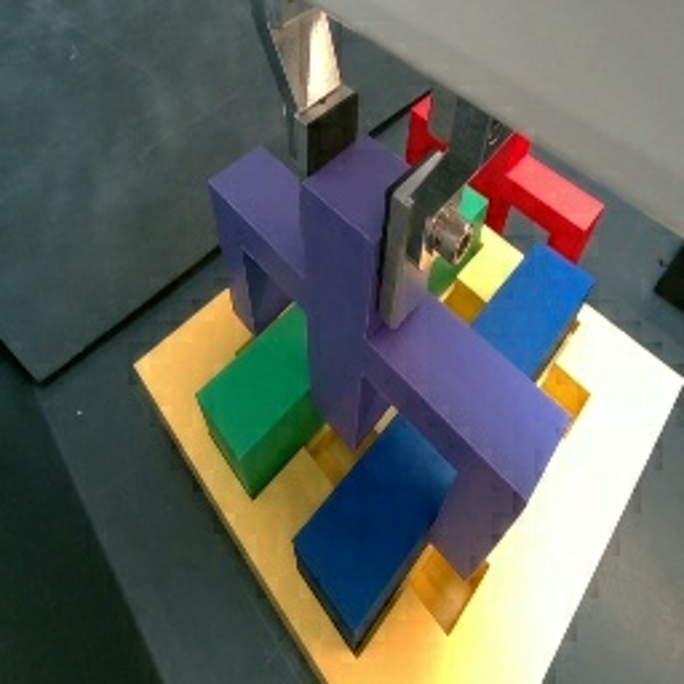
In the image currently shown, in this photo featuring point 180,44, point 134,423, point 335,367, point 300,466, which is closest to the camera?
point 335,367

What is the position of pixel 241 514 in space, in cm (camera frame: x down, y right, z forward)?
(6.3, -4.5, 20.6)

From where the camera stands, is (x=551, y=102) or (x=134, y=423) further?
(x=134, y=423)

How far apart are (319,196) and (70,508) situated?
0.222m

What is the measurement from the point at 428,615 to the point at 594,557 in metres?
0.084

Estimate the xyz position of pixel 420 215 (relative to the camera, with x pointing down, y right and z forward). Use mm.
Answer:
(-26, 23, 112)

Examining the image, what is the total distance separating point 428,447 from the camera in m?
0.192

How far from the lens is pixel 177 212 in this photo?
0.339 meters

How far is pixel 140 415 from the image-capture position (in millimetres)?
291

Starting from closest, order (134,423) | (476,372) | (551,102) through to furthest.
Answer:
(551,102), (476,372), (134,423)

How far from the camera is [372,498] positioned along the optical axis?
18.0cm

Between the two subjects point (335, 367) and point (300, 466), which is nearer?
point (335, 367)

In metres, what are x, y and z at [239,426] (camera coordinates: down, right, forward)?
(0.028, -0.044, 0.192)

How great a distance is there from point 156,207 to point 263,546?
23.0cm

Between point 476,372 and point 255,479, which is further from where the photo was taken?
point 255,479

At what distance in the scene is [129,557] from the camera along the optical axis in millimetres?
248

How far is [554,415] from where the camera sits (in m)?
0.135

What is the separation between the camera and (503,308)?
231 mm

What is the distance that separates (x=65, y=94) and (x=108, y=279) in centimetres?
10.2

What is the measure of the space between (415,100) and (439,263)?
11.14 inches

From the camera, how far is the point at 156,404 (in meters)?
0.237

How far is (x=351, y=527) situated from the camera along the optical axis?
17.5 cm

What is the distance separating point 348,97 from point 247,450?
0.385ft
